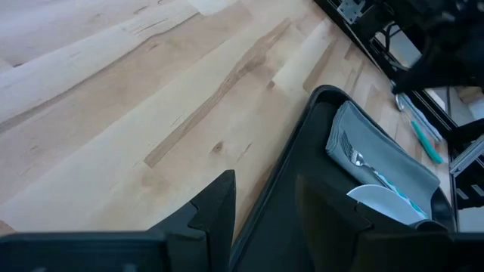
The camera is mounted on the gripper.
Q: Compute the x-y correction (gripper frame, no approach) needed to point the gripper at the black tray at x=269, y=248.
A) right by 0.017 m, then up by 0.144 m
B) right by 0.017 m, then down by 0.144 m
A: B
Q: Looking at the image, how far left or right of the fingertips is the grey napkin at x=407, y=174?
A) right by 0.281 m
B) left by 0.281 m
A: A
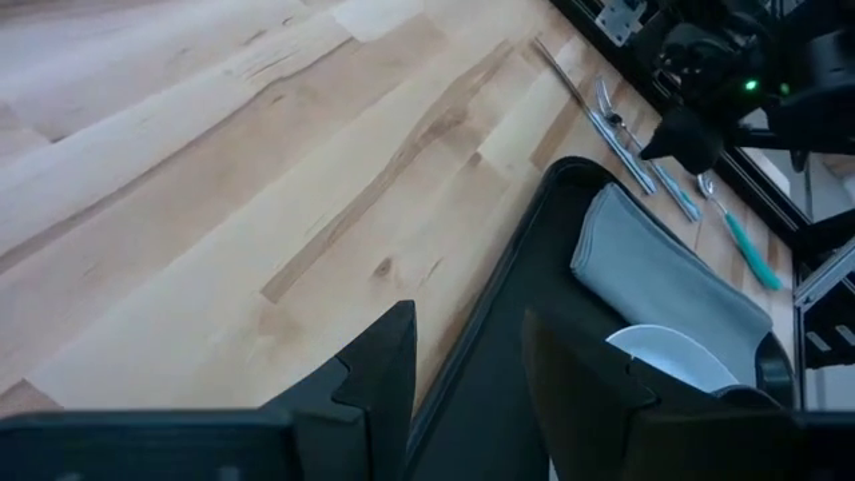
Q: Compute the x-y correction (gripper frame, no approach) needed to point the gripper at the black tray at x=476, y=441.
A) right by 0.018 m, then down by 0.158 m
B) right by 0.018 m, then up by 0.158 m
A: A
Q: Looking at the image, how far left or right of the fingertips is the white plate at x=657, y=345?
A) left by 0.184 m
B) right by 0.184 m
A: B
